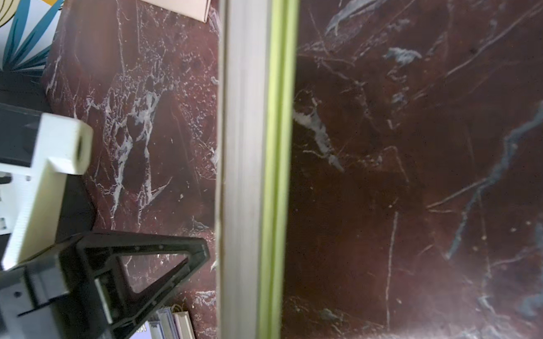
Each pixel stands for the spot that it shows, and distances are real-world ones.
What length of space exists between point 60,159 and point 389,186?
0.183m

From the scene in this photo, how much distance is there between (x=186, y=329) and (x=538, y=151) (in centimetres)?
27.3

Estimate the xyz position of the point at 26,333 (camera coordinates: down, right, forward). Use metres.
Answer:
(0.073, -0.116, 0.115)

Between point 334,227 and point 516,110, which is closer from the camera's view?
point 516,110

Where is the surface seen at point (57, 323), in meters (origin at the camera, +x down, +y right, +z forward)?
(0.070, -0.105, 0.121)

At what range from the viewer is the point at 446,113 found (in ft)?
0.452

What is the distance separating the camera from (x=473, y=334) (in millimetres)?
132

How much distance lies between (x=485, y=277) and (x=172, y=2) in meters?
0.285

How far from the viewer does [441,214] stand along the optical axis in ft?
0.455

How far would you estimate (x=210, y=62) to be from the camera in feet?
0.755

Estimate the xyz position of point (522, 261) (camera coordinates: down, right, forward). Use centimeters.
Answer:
(3.6, 10.1, 12.3)

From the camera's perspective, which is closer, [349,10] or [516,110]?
[516,110]

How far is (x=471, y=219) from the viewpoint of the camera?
0.433 ft

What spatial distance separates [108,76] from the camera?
0.344 m

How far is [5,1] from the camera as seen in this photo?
42.6 centimetres

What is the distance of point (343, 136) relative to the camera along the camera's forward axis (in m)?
0.166

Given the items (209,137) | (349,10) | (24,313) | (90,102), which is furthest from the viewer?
(90,102)

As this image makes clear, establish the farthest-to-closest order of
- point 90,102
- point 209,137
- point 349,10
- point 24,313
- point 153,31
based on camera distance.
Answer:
point 90,102
point 153,31
point 209,137
point 349,10
point 24,313

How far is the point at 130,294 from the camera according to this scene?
174 millimetres

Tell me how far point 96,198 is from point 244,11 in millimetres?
434

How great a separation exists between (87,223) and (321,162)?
1.237 feet

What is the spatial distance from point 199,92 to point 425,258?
197 mm

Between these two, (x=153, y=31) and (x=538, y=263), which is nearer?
(x=538, y=263)
